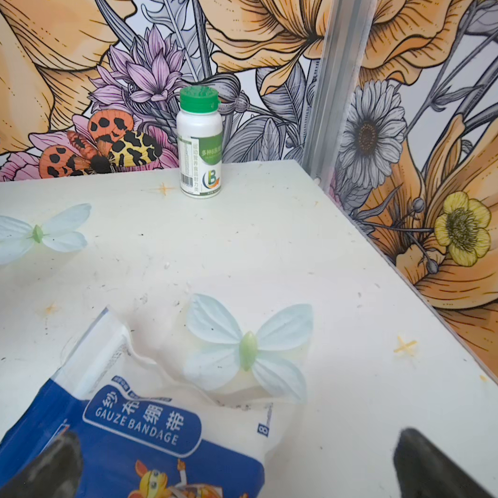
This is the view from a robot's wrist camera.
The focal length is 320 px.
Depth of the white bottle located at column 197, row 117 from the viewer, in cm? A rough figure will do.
About 33 centimeters.
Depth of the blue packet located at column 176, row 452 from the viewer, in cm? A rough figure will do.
About 15 centimeters.
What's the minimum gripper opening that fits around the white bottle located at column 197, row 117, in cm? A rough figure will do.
Roughly 5 centimeters.
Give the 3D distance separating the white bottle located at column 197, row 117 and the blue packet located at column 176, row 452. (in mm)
roughly 289 millimeters
